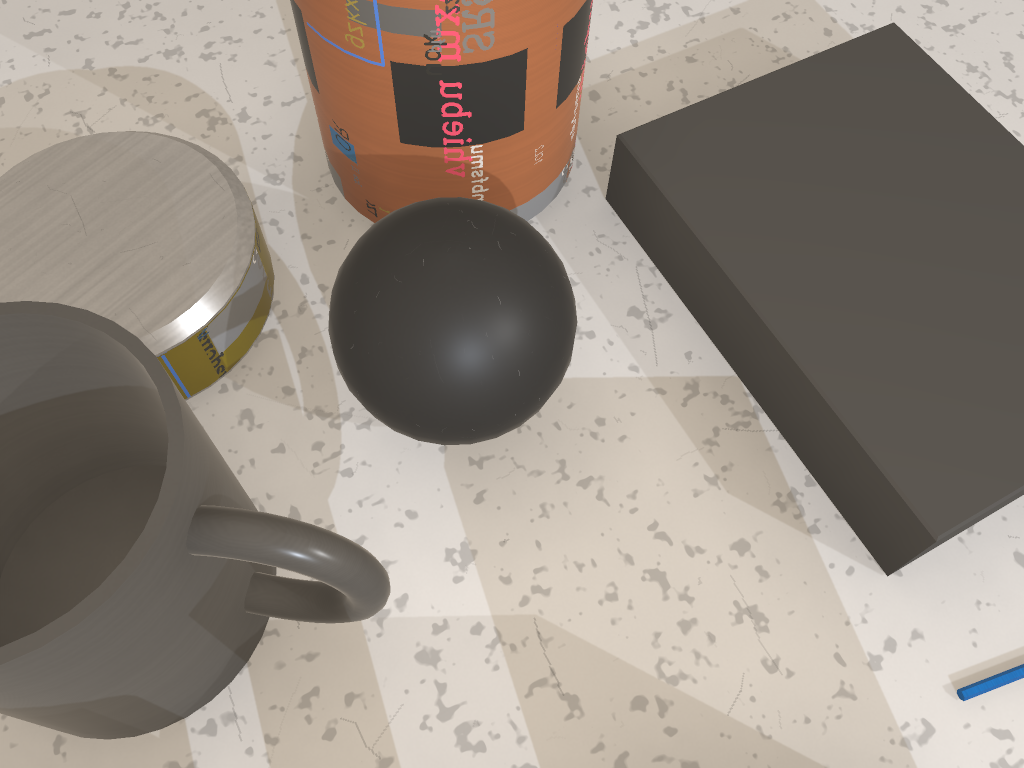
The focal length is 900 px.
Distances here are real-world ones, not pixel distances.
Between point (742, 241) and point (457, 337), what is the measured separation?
99 millimetres

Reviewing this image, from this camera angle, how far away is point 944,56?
344 mm

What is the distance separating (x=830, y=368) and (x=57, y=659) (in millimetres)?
193

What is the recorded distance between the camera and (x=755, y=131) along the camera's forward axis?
0.919 ft

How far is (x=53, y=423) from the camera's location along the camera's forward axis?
22.2 centimetres

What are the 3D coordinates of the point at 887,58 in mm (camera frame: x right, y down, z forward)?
(124, -108, 297)

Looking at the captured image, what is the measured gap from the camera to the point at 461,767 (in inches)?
8.74

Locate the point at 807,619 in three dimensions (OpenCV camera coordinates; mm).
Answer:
(80, 63, 241)

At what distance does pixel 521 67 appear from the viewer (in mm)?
234

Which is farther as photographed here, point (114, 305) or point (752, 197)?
point (752, 197)

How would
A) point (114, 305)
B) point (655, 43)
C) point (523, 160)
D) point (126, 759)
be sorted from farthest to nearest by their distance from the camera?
point (655, 43), point (523, 160), point (114, 305), point (126, 759)

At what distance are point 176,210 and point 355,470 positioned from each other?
0.297 feet

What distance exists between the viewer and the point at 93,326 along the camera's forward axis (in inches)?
7.16

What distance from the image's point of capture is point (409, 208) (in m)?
0.229

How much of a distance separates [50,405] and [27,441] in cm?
1.5

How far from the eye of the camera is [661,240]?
282 millimetres

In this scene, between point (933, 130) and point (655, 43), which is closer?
point (933, 130)
